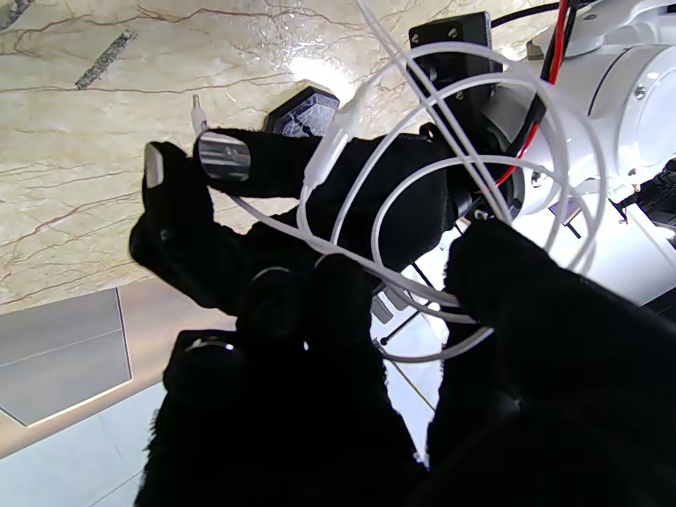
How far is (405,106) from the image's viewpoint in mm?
588

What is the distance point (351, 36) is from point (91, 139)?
0.24 metres

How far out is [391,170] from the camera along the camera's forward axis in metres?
0.16

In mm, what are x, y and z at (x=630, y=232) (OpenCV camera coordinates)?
(2876, -211, 3603)

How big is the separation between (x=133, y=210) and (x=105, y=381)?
0.769ft

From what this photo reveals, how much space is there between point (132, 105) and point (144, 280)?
32.8 centimetres

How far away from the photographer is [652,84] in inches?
7.16

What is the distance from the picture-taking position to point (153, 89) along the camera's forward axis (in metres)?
0.29

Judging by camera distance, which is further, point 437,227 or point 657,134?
point 657,134

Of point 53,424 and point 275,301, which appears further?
point 53,424

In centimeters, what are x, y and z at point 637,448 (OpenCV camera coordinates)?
(3.7, 2.4, 4.5)

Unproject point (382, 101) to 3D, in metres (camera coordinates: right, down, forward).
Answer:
(0.063, -0.210, 0.528)

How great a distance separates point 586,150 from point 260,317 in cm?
20.1

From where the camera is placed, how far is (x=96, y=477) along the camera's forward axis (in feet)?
1.39

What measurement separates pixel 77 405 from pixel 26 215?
9.80 inches

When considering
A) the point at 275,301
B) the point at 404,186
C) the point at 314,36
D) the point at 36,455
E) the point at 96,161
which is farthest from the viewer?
the point at 36,455

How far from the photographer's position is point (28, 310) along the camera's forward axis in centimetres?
43.7

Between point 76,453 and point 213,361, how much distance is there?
46.5cm

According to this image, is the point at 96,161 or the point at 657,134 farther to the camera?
the point at 96,161

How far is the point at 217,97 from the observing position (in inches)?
13.20

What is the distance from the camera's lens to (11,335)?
44.2 cm

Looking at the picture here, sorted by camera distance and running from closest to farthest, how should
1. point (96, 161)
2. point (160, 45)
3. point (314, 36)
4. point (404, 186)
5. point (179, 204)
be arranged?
point (179, 204) → point (404, 186) → point (160, 45) → point (96, 161) → point (314, 36)

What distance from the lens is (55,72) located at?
23.8 centimetres
